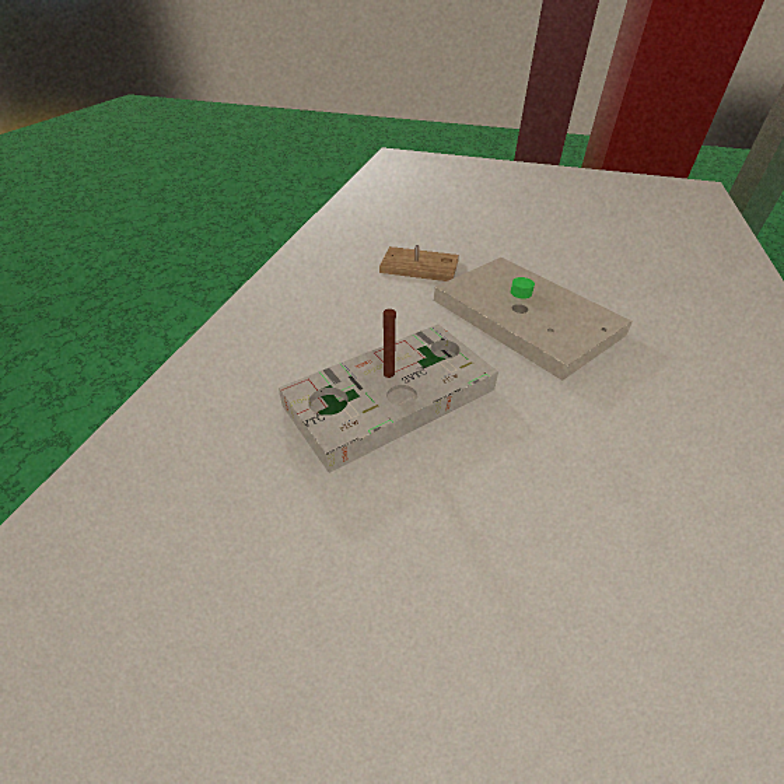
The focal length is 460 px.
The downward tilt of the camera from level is 43°.
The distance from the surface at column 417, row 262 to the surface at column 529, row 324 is 18.8 centimetres.
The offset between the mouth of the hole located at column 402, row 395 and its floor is 0.5 centimetres.
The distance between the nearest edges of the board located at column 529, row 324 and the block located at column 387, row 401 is 5.3 centimetres.
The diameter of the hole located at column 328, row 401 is 3.4 centimetres.
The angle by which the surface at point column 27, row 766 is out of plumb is 90°.
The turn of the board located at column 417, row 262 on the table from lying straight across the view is 13°.
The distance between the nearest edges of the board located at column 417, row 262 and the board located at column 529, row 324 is 1.6 centimetres.
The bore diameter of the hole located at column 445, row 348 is 2.9 centimetres.
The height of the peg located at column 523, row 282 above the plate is 1.3 centimetres.
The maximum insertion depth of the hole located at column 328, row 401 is 0.9 centimetres.
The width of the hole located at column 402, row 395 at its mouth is 2.7 centimetres.
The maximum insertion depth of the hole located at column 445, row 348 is 1.3 centimetres.
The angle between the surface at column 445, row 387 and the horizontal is 1°.
